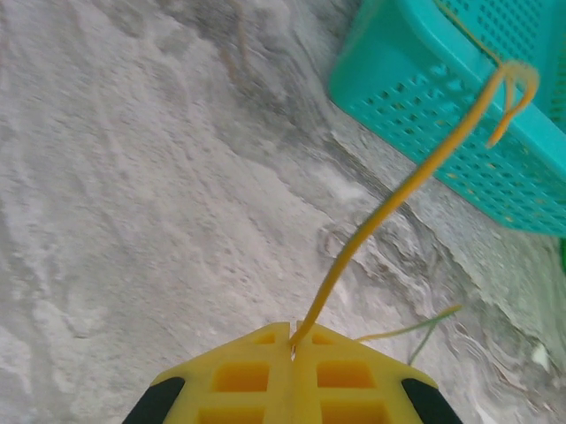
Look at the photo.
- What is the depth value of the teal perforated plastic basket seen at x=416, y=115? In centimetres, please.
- 18.3 cm
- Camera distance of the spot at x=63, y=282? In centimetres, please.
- 14.9 cm
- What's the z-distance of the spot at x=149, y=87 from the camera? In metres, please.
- 0.177 m
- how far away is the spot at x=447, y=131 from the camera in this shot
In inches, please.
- 7.2 in
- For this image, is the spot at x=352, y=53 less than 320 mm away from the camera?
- Yes
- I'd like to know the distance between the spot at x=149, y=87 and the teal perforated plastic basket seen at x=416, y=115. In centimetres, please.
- 14.0 cm
